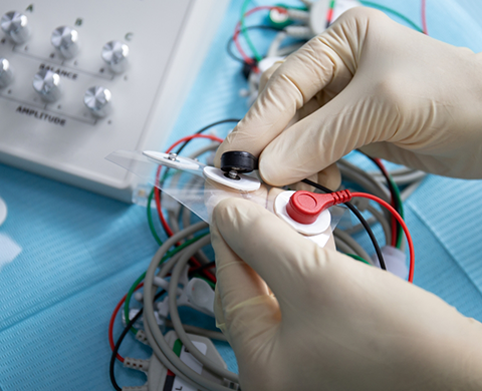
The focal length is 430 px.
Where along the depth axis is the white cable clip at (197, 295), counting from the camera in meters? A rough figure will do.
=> Roughly 0.31 metres
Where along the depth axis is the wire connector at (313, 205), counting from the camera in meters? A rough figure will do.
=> Roughly 0.26 metres
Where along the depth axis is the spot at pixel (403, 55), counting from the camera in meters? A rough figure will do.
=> Roughly 0.29 metres
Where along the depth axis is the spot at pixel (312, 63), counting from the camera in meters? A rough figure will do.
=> Roughly 0.30 metres
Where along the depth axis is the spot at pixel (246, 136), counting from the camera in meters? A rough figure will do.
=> Roughly 0.29 metres
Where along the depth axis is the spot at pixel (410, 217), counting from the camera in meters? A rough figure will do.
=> Roughly 0.38 metres
